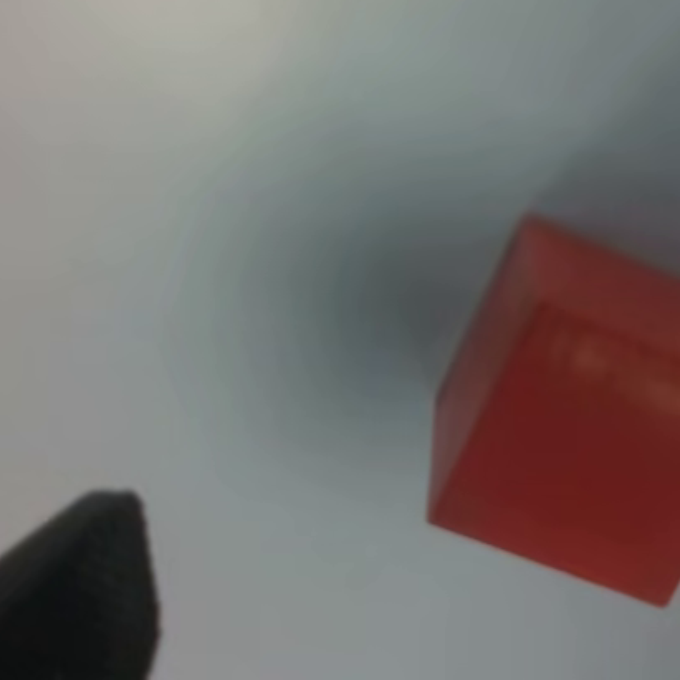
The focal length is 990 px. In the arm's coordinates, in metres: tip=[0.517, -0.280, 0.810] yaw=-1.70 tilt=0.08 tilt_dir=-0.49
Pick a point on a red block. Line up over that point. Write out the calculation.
Red block: at (604, 416)
Where the gripper would land: (496, 457)
Error right in the picture ≈ 0.015 m
Error up in the picture ≈ 0.007 m
Picture right, in the arm's axes = (cos(yaw), sin(yaw)) = (cos(-1.70), sin(-1.70)) = (-0.129, -0.992)
Picture up, in the arm's axes = (-sin(yaw), cos(yaw)) = (0.992, -0.129)
Move = error right × picture right + error up × picture up = 0.015 × (-0.129, -0.992) + 0.007 × (0.992, -0.129) = (0.005, -0.016) m
Target = tip + move = (0.517, -0.280) + (0.005, -0.016) = (0.522, -0.296) m
Length of the move = √(0.005² + (-0.016)²) = 0.017 m
Lined up before moving (within 0.02 m)? 0.017 < 0.02, so yes
